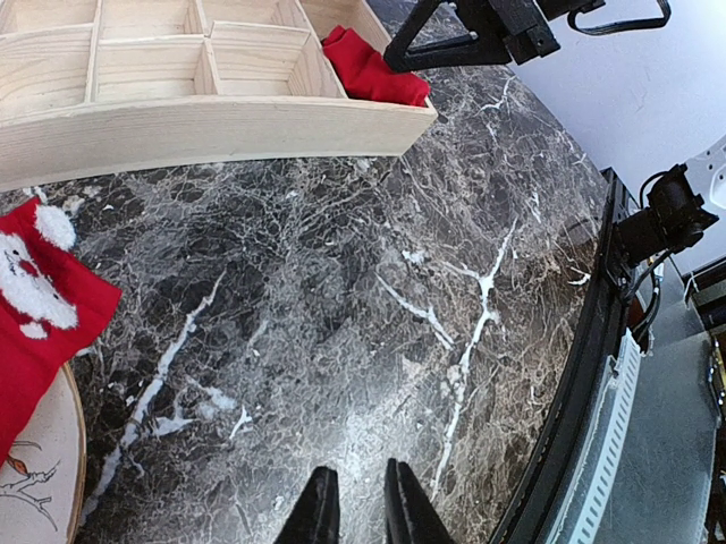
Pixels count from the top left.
To bring the tool in line with the wooden tray at 117,85, nudge it left.
Taken left-right from the claw, the round beige plate at 43,470 is located 134 millimeters left.
In the plane normal to the approach direction, the tool must move to align with the red fabric sock at 364,73 by 6 millimeters right and 111 millimeters up.
In image space, the end effector points at the round beige plate at 43,470 after moving down.
